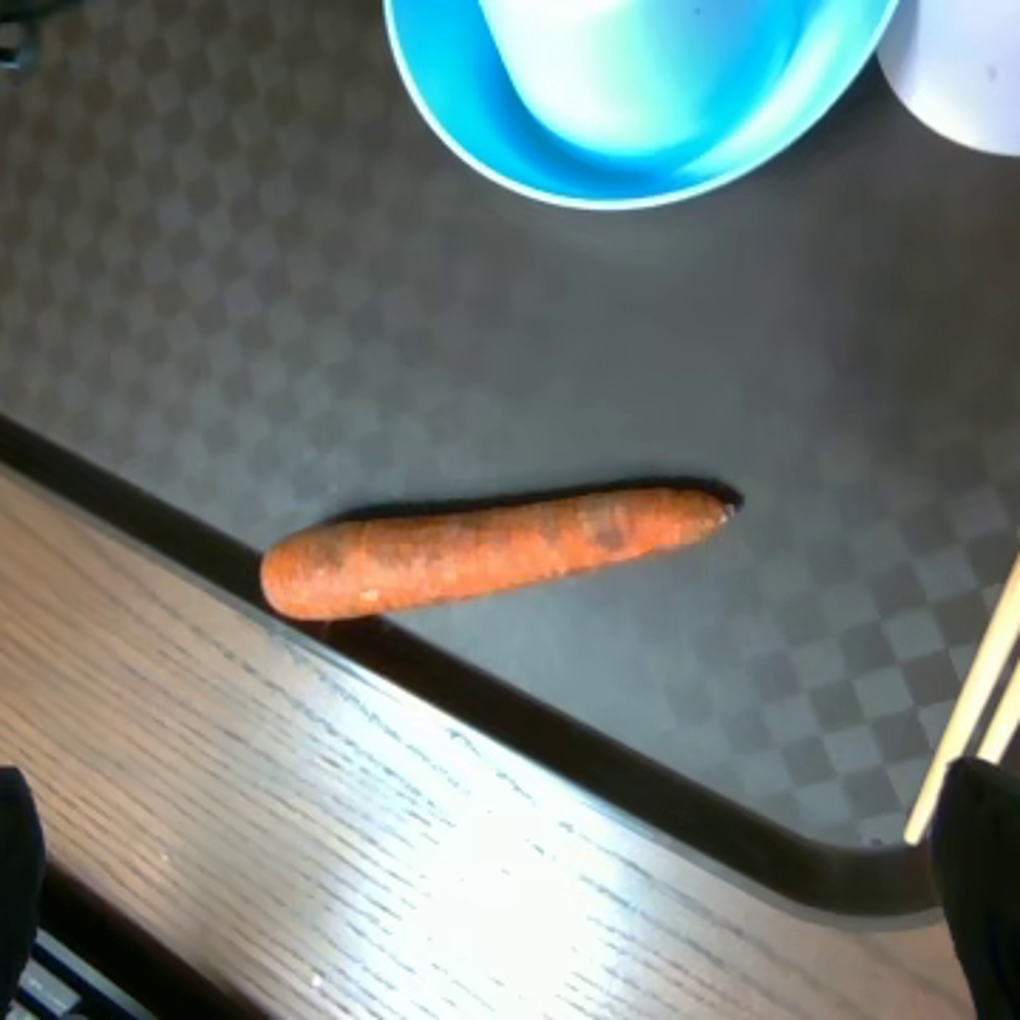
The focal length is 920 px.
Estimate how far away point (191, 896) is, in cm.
32.5
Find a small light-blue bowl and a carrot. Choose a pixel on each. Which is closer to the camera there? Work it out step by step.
Small light-blue bowl: at (451, 66), depth ≈ 22.8 cm
Carrot: at (355, 568), depth ≈ 25.8 cm
Compare the depths: 22.8 < 25.8
Answer: small light-blue bowl
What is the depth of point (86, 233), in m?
0.313
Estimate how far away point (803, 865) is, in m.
0.249
